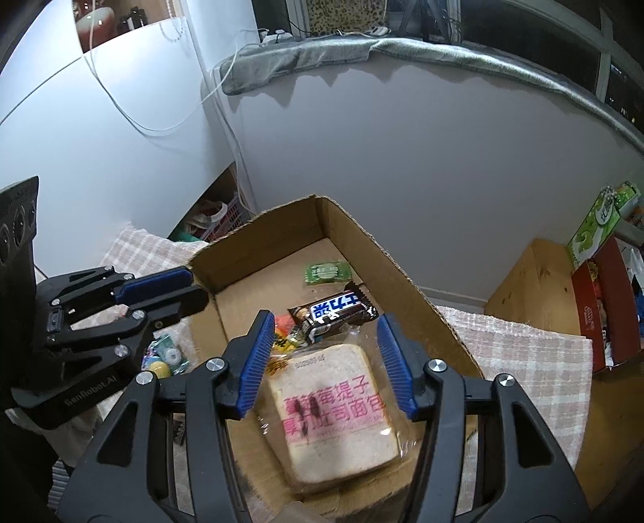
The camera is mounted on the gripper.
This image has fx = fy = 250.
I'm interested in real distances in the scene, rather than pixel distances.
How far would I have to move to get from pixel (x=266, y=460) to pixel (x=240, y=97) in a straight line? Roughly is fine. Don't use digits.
Seventy-three centimetres
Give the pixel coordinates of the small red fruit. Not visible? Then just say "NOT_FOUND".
NOT_FOUND
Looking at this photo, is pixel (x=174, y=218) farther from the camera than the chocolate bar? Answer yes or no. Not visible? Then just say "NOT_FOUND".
Yes
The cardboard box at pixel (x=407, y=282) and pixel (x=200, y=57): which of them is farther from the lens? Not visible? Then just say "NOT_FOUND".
Pixel (x=200, y=57)
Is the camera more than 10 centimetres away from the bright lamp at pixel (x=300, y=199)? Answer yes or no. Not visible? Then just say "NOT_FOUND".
NOT_FOUND
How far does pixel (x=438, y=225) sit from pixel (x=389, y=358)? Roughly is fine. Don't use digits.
Sixty-five centimetres
